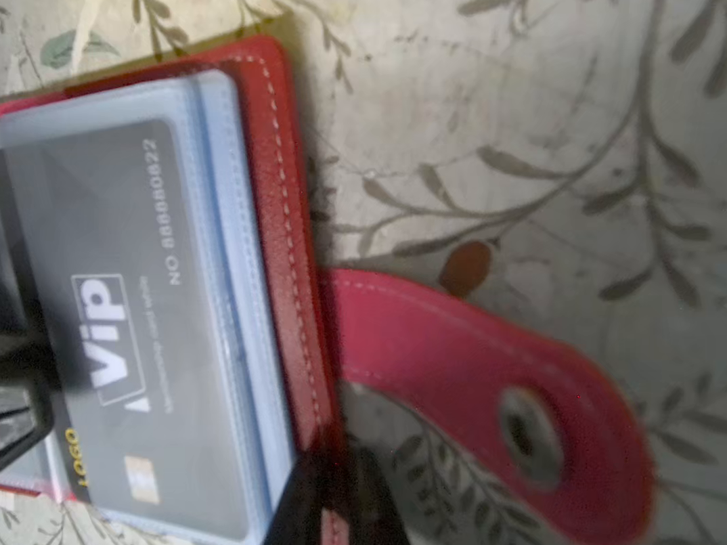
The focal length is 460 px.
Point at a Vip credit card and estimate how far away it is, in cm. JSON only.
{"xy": [95, 195], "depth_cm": 8.9}
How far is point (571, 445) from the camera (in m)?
0.07
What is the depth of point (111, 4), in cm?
9.9
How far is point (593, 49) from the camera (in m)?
0.07
